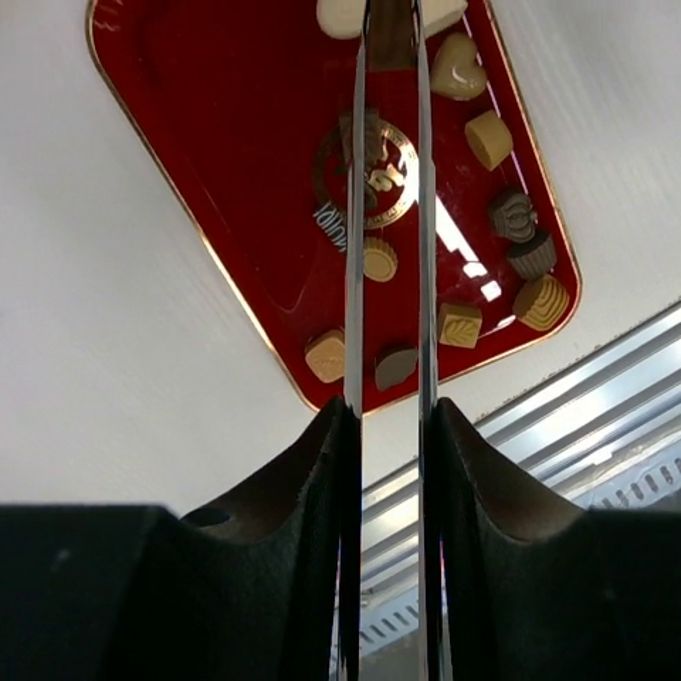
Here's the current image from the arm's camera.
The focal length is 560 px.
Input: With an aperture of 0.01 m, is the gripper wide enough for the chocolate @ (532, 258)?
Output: No.
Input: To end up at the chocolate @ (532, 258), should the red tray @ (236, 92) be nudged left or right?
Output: Right.
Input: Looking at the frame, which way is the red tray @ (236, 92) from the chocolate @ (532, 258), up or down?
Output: Up.
